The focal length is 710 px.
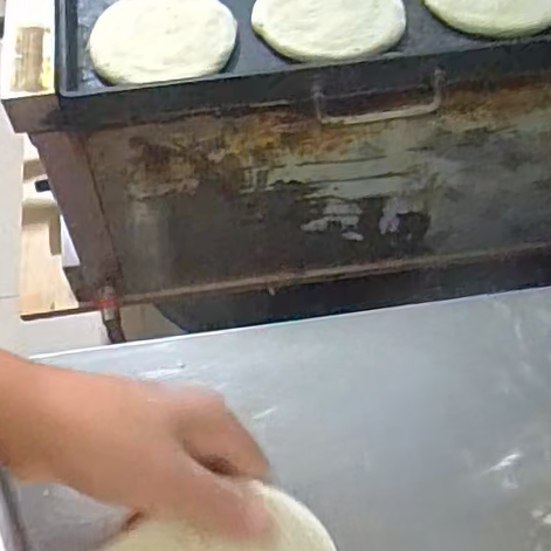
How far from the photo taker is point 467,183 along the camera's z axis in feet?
2.424

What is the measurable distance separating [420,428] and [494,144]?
0.342 metres

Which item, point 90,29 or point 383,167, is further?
point 383,167

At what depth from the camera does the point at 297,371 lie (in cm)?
47.9

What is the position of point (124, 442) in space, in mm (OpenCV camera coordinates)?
(-63, 69, 296)

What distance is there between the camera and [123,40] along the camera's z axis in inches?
23.50

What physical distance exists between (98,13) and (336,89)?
0.234 meters

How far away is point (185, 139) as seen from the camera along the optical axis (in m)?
0.604

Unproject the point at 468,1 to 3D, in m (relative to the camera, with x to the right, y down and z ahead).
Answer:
(0.172, -0.245, 0.632)

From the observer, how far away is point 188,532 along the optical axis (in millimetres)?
310

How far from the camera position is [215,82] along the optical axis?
1.809 ft

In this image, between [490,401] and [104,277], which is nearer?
[490,401]

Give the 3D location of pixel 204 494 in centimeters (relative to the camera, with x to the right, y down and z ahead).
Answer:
(-3.1, 9.4, 31.0)

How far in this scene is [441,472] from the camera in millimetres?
451

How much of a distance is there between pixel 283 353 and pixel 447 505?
13.7 cm

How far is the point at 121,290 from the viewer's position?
0.804m

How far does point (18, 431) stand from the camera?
28.3 cm

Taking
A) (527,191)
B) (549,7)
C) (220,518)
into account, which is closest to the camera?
(220,518)

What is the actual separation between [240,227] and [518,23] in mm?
320

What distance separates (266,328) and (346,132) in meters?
0.228

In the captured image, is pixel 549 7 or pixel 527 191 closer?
pixel 549 7

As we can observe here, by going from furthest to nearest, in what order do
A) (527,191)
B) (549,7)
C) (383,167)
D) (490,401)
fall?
(527,191), (383,167), (549,7), (490,401)

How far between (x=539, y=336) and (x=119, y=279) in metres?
0.462
